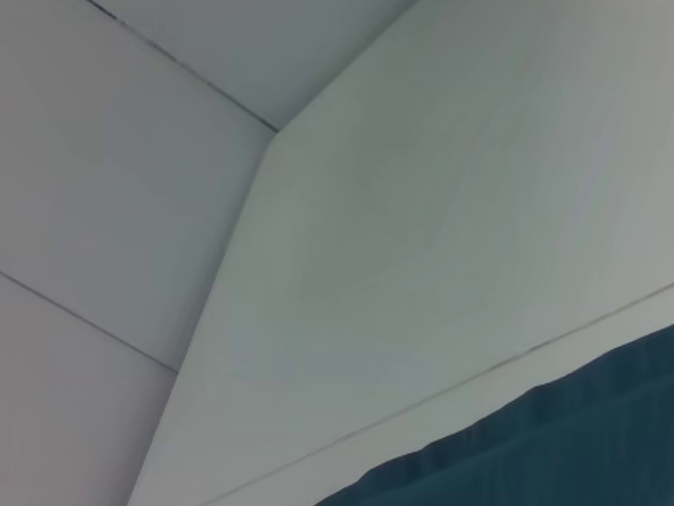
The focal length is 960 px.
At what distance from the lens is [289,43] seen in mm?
1189

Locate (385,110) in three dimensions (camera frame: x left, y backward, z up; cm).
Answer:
(-5.0, -98.8, 14.6)

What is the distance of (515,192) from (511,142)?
58mm

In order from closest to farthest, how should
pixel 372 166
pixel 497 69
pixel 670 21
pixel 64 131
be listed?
pixel 670 21, pixel 497 69, pixel 372 166, pixel 64 131

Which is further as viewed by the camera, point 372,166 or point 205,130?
point 205,130

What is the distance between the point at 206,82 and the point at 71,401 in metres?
0.47

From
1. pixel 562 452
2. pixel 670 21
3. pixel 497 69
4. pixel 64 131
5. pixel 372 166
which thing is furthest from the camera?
pixel 64 131

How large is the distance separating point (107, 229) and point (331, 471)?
1.845 ft

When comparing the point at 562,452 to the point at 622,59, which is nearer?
the point at 562,452

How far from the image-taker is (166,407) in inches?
42.01

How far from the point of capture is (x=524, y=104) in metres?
0.72

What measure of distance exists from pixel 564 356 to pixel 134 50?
2.843ft

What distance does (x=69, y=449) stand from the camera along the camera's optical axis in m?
1.01

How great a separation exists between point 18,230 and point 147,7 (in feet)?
1.06

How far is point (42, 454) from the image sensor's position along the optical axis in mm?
995

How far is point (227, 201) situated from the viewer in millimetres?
1241

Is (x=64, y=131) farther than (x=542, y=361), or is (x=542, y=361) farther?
(x=64, y=131)

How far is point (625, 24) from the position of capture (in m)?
0.66

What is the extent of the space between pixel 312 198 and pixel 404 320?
369 mm

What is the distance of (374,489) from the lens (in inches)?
23.40

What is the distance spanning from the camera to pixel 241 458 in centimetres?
80.6

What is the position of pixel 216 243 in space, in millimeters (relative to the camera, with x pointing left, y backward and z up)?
(151, -1210, 12)

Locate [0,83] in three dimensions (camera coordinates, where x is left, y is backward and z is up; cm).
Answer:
(38.4, -110.0, 19.4)
